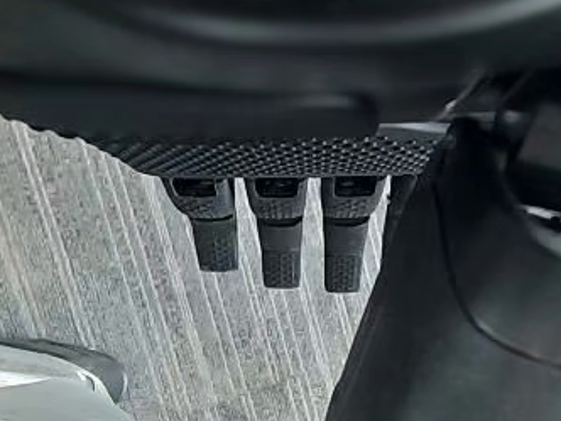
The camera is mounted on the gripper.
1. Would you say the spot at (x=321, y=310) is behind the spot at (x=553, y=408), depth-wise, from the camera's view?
Yes.
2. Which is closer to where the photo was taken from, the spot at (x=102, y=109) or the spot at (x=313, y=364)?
spot at (x=102, y=109)
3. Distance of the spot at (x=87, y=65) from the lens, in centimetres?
6.1
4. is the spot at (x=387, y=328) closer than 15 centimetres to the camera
Yes.
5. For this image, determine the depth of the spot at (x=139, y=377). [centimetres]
60.6
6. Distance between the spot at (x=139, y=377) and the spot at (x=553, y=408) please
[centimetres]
60.6
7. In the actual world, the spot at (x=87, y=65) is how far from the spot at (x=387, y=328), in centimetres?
5.1
